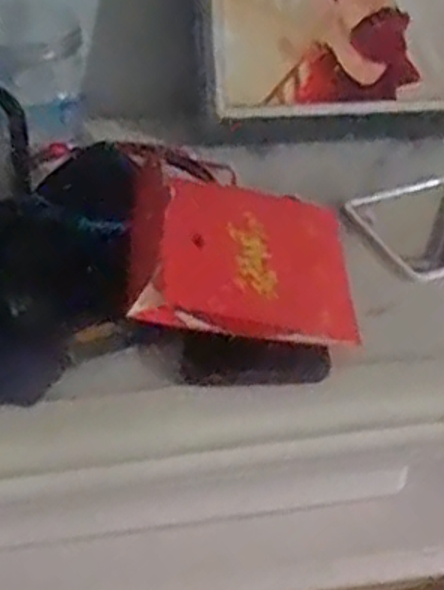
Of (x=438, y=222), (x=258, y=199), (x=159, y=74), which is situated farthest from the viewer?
(x=438, y=222)

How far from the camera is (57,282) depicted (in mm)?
494

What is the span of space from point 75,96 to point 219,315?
21.9cm

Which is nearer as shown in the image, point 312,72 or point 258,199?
point 258,199

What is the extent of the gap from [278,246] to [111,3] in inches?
8.35

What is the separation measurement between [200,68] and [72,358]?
253 mm

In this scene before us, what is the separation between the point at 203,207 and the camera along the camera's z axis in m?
0.539

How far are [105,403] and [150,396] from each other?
2.3 cm

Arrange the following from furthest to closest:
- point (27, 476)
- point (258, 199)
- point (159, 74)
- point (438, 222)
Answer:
1. point (438, 222)
2. point (159, 74)
3. point (258, 199)
4. point (27, 476)

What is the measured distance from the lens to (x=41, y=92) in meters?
0.606

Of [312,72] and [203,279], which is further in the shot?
[312,72]

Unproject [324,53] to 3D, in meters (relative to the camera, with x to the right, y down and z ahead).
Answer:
(0.072, -0.167, 0.641)

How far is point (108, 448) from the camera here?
0.450 meters

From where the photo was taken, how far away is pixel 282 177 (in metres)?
0.626

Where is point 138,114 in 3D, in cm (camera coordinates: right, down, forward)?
(-5.5, -12.2, 63.6)

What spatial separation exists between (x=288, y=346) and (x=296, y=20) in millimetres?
265

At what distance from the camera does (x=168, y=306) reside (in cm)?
46.6

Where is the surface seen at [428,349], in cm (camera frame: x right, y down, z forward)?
(11.4, 3.0, 49.0)

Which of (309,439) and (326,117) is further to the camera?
(326,117)

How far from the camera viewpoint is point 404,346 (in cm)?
49.0

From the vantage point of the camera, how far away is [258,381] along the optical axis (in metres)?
0.468

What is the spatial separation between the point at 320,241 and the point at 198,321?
0.110 m

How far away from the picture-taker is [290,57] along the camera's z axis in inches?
25.22
